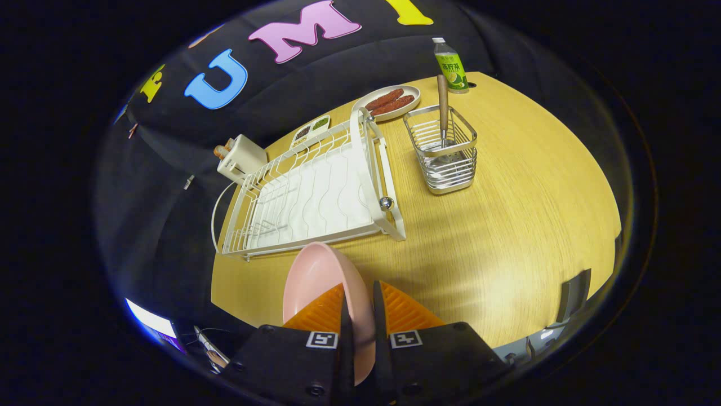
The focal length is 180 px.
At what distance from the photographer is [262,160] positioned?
55.3 centimetres

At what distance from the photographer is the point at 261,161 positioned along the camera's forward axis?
1.797 feet

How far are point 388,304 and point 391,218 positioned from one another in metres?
0.17

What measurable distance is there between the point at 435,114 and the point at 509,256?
1.175 feet

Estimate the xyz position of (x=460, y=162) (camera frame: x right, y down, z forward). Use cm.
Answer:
(11.3, -6.5, 19.2)

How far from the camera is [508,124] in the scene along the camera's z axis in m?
0.23

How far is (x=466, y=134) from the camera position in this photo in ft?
0.88

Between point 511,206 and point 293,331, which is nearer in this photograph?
point 293,331

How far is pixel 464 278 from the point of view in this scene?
6.96 inches

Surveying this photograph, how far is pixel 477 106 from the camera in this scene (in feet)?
0.97

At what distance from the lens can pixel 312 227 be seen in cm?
33.1

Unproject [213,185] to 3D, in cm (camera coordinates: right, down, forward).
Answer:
(-92.0, -17.4, 82.3)

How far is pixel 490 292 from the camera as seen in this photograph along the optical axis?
0.498ft

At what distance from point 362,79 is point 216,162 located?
2.921 feet

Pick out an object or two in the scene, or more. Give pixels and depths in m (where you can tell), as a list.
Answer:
- green-labelled bottle (452, 66)
- white holder (241, 158): 0.480 m
- pink plate (315, 279)
- small divided dish (311, 129): 0.536 m
- metal wire basket (448, 155)
- spoon (443, 107): 0.199 m

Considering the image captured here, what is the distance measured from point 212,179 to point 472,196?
122.0cm

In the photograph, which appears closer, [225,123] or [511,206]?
[511,206]
